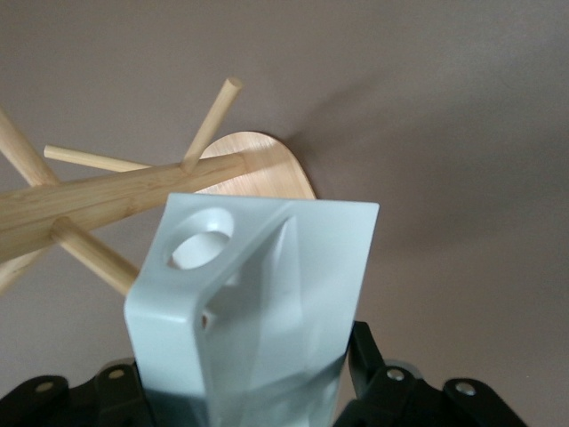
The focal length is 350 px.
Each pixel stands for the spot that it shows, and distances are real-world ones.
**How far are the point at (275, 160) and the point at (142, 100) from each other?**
Roughly 16.7 centimeters in a straight line.

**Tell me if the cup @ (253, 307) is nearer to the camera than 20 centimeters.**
Yes.

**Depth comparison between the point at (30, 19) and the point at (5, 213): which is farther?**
The point at (30, 19) is the more distant one.

